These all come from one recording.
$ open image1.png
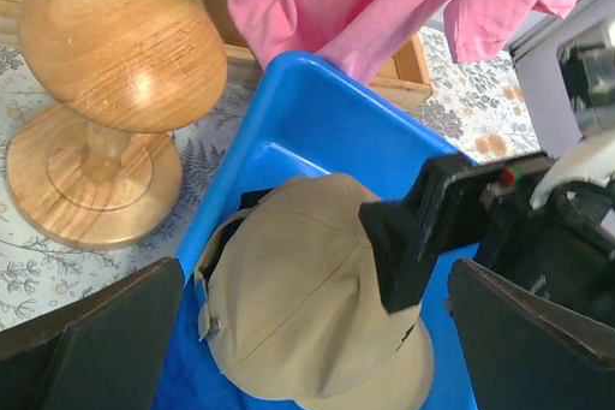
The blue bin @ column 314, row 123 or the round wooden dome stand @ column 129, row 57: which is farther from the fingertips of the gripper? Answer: the blue bin
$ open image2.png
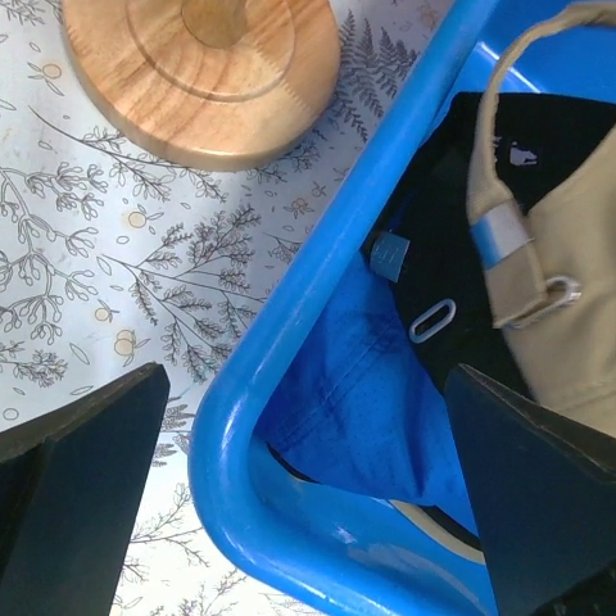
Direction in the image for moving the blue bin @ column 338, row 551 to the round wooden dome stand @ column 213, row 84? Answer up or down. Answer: up
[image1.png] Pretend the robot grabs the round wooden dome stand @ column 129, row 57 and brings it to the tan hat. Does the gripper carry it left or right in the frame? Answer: right
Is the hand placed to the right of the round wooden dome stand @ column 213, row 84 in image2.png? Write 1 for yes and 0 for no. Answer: 1
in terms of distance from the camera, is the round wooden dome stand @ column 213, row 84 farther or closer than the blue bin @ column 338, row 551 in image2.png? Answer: farther
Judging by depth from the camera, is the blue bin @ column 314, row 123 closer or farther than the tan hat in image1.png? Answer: farther
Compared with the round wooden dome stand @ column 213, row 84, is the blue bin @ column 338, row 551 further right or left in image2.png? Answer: right
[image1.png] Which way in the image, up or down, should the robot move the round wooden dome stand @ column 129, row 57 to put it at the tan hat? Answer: down
